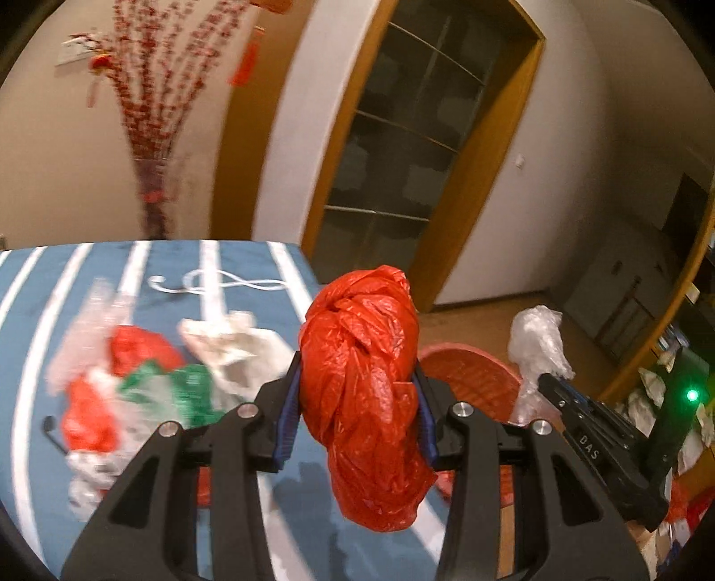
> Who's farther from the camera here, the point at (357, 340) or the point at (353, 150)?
the point at (353, 150)
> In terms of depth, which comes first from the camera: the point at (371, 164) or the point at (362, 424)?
the point at (362, 424)
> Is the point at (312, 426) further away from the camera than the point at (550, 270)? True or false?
false
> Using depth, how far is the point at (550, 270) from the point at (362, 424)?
roughly 3786 millimeters
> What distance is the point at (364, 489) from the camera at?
roughly 83 millimeters
